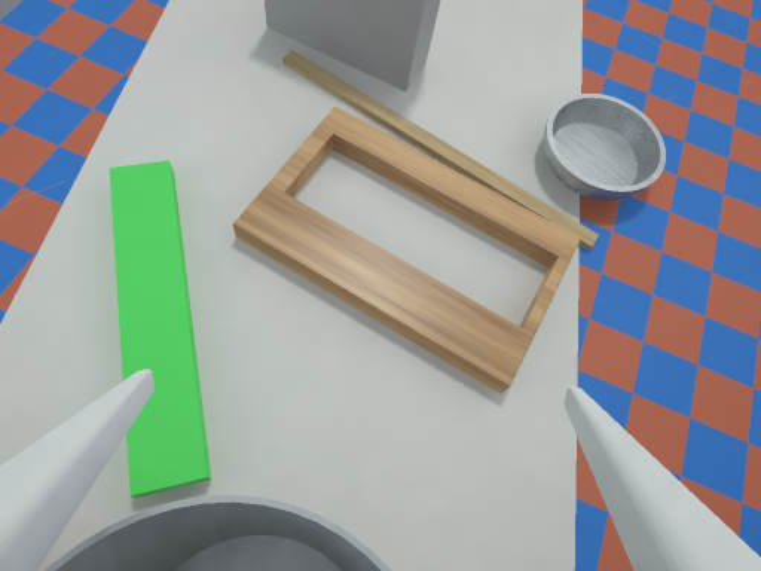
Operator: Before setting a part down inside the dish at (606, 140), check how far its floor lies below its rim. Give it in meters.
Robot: 0.013
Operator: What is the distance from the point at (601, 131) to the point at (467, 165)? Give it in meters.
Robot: 0.078
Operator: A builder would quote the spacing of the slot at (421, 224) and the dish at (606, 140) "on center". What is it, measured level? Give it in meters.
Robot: 0.104
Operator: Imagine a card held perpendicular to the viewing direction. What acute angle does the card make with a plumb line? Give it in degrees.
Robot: 64
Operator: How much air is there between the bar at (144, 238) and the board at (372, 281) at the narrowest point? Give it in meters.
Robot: 0.022
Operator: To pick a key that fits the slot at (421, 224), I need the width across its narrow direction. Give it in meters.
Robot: 0.040
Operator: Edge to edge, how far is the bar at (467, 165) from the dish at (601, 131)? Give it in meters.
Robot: 0.014
